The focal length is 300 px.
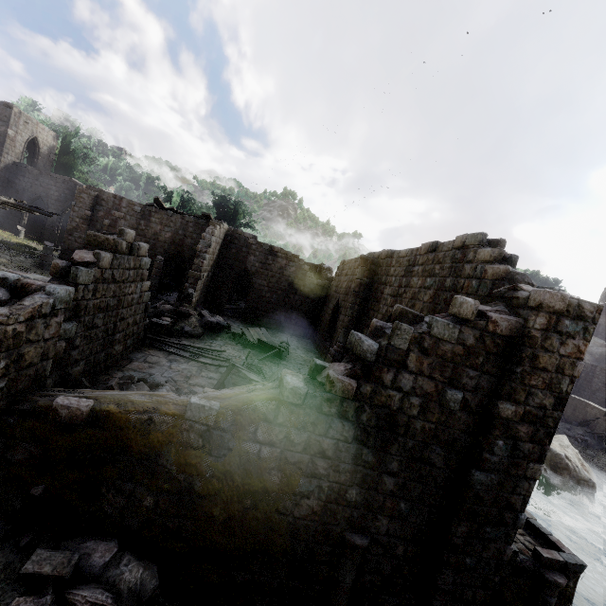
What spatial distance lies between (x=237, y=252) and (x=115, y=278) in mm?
16303

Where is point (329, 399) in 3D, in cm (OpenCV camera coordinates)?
(51, 181, 570)

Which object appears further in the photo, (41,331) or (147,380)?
(147,380)

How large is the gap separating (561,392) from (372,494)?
13.6 ft

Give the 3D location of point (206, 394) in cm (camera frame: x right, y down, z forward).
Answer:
(-186, 177, 588)

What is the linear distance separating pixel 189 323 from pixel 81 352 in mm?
8884

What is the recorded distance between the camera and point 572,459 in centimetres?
2220

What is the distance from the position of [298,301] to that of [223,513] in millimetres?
20139

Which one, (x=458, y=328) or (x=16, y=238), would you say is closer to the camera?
(x=458, y=328)

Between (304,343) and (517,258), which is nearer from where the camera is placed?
(517,258)

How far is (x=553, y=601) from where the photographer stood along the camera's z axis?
6.43 metres

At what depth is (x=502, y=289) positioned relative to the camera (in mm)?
6578

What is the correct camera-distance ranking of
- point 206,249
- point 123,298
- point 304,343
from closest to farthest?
point 123,298, point 206,249, point 304,343

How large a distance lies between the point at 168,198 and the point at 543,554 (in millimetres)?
41923

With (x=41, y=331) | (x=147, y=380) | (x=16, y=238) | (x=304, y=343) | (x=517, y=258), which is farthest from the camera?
(x=16, y=238)

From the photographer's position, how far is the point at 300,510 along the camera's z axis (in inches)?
229

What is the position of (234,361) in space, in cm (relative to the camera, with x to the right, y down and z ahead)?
(-314, 267, 1388)

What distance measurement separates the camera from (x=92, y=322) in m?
7.72

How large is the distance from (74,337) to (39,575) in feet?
14.5

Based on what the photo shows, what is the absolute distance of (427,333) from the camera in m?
5.76

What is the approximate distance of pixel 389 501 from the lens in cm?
603

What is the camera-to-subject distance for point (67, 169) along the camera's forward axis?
3284 centimetres

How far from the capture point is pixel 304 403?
5.64 metres
